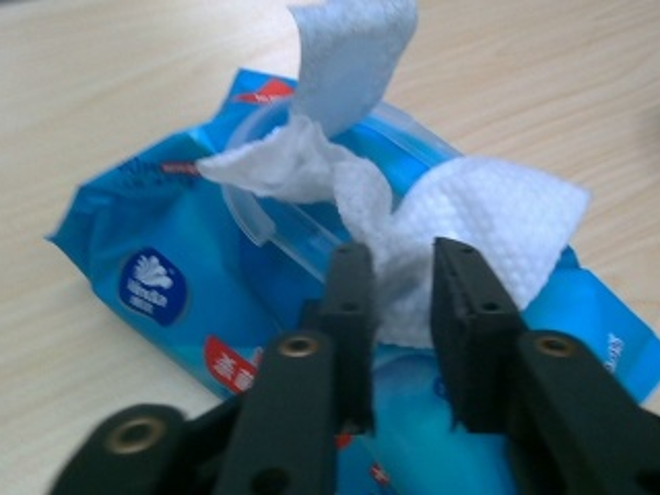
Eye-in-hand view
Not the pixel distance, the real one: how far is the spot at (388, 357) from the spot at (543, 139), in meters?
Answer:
0.198 m
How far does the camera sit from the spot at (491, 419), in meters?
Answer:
0.076 m
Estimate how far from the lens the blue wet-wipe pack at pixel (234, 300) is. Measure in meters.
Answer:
0.155 m
